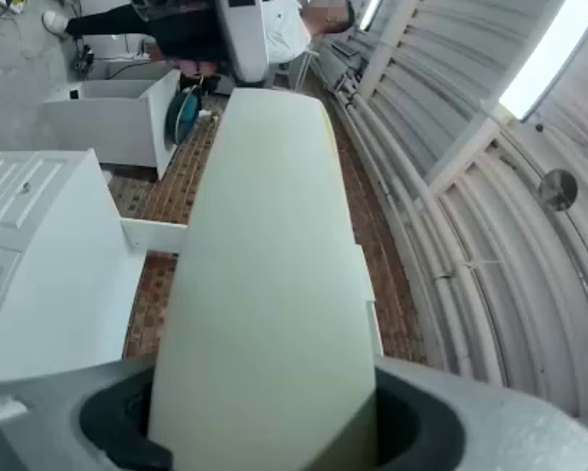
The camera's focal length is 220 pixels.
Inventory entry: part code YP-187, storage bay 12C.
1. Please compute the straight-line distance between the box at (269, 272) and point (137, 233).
about 116.3cm
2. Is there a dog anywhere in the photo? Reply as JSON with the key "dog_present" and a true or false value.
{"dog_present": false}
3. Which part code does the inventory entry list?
YP-187
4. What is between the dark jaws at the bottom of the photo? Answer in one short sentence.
A long, pale, smooth panel-like object is between the jaws.
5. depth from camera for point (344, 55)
about 345.6cm
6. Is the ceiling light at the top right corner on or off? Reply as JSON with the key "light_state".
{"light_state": "on"}
